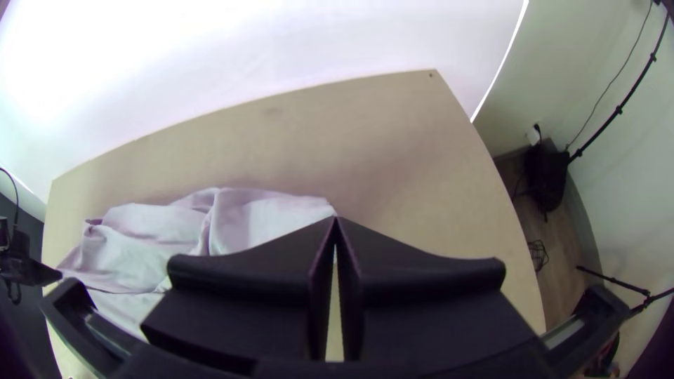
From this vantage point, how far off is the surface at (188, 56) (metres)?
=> around 0.320 metres
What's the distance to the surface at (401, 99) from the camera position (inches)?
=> around 15.0 inches
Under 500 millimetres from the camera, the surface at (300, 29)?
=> yep
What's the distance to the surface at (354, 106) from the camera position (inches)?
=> around 14.9 inches
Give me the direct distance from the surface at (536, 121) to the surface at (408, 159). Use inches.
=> around 42.3 inches
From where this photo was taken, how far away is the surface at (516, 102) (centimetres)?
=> around 69.4 centimetres
